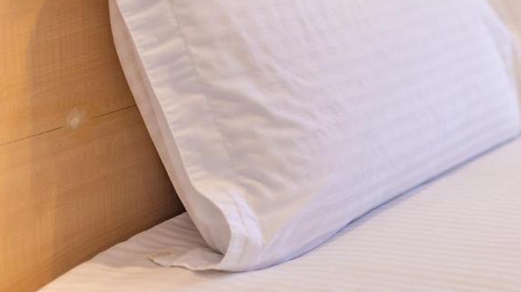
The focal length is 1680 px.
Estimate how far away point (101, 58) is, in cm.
211.5
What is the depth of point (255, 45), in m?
2.066
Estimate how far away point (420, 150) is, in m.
2.177
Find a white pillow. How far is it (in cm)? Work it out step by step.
Pixel: (301, 61)
Edge pixels: (112, 20), (520, 114)
Size in pixels = sqrt((520 - 112)^2 + (114 - 20)^2) = 419 px
True size ≈ 52.0 cm
Distance = focal length * true size / size in pixels = 1680 * 52.0 / 419 = 208.5 cm
